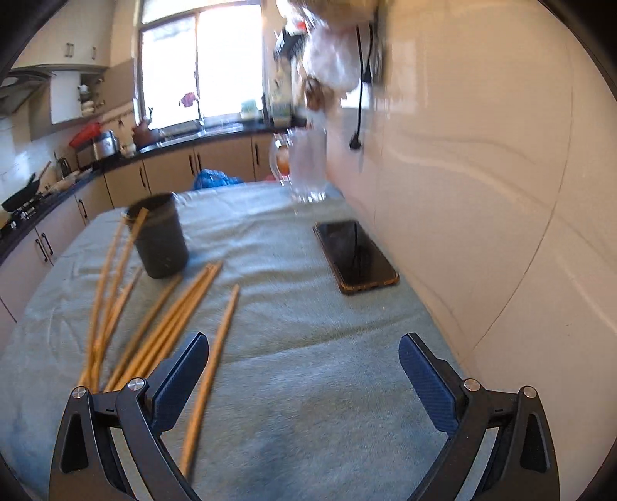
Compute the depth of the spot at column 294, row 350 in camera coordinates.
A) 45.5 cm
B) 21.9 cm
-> B
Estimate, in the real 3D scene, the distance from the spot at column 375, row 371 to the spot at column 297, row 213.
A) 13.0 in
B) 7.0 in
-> A
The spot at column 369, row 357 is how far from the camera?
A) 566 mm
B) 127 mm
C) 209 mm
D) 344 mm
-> C
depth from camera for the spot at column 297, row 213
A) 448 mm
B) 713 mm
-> A
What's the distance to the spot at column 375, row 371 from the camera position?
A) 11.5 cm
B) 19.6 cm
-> B
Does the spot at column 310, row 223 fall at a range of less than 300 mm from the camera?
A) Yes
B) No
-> B
